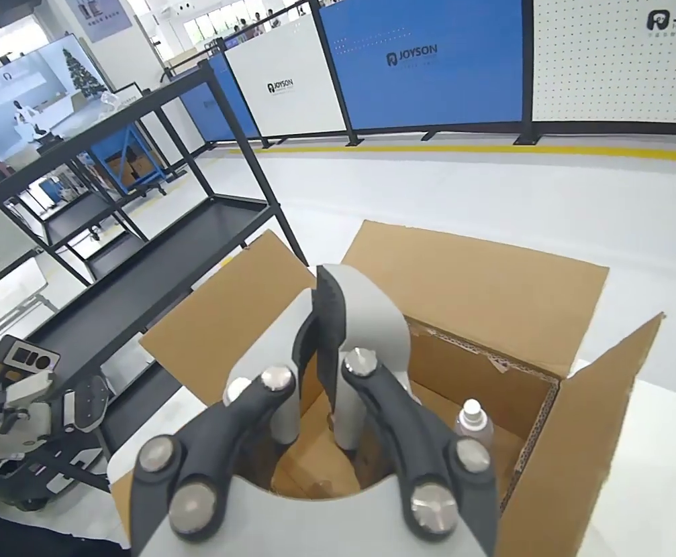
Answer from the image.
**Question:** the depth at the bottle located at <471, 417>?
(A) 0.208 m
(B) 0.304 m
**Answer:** B

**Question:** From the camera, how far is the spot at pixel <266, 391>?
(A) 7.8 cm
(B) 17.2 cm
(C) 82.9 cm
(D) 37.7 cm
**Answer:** A

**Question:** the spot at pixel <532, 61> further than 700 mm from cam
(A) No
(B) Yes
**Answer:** B

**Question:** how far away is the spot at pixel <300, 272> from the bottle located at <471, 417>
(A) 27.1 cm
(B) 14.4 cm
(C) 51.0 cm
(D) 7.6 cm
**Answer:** A

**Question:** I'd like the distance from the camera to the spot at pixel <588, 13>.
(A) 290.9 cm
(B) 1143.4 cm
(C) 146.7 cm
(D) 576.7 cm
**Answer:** C

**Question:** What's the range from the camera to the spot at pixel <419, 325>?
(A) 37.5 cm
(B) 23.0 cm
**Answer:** A

